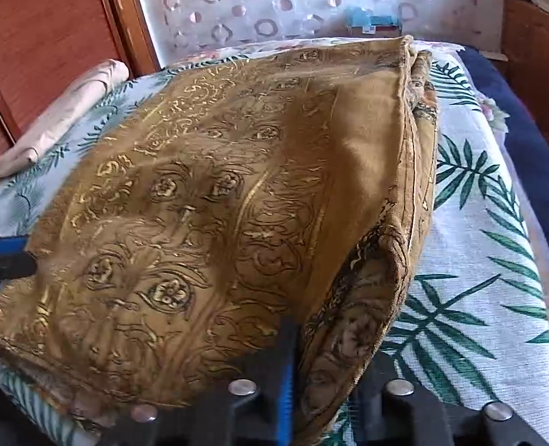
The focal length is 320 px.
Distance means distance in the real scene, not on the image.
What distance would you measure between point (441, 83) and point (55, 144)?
1.650ft

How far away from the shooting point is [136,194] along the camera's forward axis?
0.20 m

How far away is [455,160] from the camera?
180 millimetres

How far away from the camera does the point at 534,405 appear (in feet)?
0.25

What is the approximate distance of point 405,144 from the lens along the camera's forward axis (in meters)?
0.14

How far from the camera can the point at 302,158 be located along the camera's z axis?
18.2 cm

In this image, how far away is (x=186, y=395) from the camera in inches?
4.04

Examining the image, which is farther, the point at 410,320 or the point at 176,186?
the point at 176,186

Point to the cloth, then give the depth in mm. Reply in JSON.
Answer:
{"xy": [196, 201], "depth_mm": 175}

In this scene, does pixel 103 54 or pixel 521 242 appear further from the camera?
pixel 103 54

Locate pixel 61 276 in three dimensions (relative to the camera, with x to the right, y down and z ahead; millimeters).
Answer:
(-117, 26, 147)

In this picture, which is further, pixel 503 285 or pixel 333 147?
pixel 333 147

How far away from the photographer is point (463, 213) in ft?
0.49

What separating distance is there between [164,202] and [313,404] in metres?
0.14

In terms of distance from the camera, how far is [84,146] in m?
0.34

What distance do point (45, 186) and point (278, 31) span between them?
6.761ft

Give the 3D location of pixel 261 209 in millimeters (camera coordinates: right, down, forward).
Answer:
(-6, -6, 157)

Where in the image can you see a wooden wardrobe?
[7, 18]

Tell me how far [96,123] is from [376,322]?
445mm
